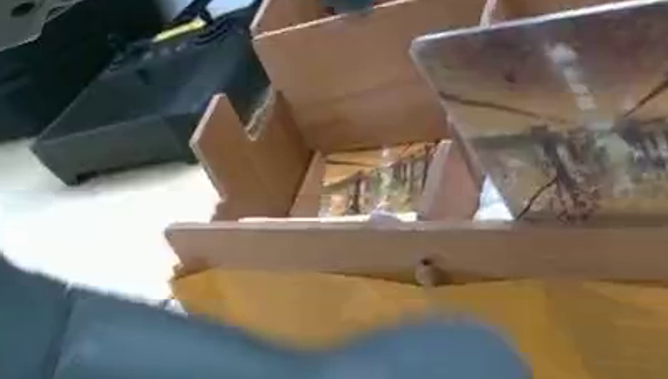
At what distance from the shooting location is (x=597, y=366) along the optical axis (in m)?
0.16

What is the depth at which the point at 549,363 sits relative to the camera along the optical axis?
0.17 m

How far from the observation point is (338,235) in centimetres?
18.4

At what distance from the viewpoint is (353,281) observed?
19.0 cm

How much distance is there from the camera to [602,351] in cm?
15.7

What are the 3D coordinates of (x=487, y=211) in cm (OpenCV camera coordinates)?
(3.9, 0.6, 18.0)

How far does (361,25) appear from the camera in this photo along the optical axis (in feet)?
0.76

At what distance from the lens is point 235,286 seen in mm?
225

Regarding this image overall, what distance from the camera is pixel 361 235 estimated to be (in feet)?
0.59

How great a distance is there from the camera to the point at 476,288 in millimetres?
165
